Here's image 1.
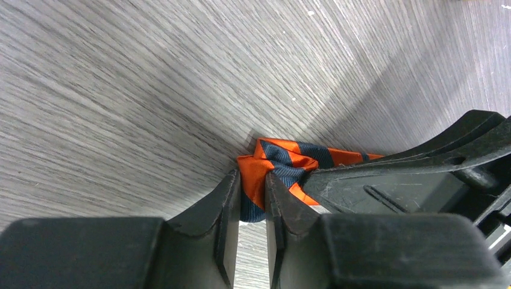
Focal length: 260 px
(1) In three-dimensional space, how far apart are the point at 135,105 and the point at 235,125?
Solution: 5.0 cm
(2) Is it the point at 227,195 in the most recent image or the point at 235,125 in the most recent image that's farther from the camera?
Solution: The point at 235,125 in the most recent image
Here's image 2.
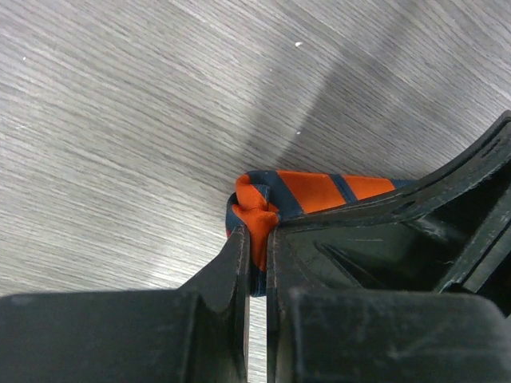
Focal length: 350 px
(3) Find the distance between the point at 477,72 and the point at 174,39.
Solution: 17.1 cm
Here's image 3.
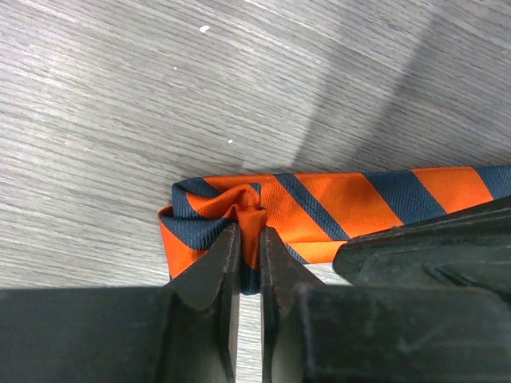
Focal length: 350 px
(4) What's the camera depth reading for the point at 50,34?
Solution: 12.5 cm
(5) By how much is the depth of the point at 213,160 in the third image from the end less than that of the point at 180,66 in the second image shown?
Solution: 2.5 cm
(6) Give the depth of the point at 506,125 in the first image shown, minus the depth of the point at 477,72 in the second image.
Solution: -6.3 cm
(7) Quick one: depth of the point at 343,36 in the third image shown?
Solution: 14.1 cm
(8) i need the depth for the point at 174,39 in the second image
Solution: 16.0 cm
